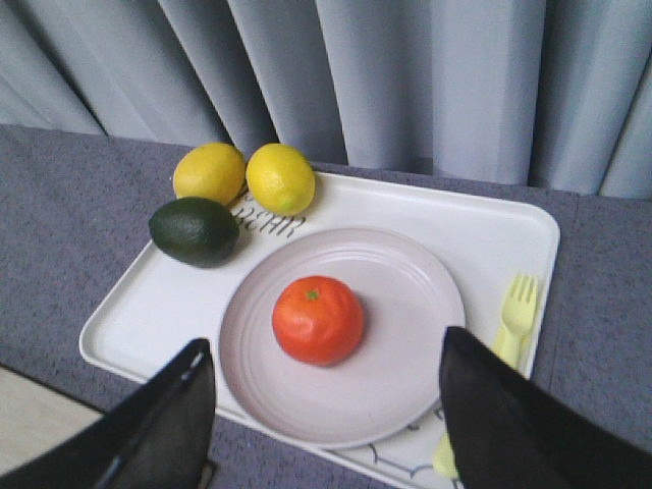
How far is pixel (181, 140) from me, looking through this camera? -> 63.8 centimetres
how far away is pixel (483, 458) from the camera in this shot -> 9.2 centimetres
Answer this for the image: pixel (412, 339) closer to the camera than pixel (106, 196)? Write 1 for yes and 0 for no. -> 1
I'm checking: pixel (39, 297) further than 30 centimetres from the camera? Write 1 for yes and 0 for no. -> 1
